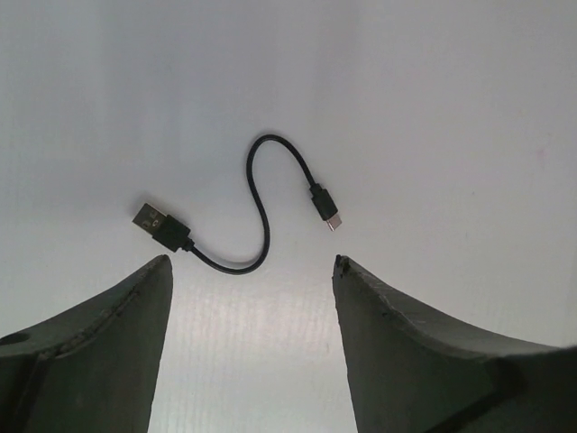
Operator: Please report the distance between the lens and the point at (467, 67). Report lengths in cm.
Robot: I'd say 20.8 cm.
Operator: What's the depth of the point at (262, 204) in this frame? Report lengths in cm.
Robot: Looks like 19.7 cm.
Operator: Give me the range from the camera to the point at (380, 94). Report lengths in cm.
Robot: It's roughly 20.0 cm from the lens.
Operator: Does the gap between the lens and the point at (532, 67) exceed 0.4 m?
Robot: no
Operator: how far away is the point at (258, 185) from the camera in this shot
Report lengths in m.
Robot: The point at (258, 185) sits about 0.195 m away.
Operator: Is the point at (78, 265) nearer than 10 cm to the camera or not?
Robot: no
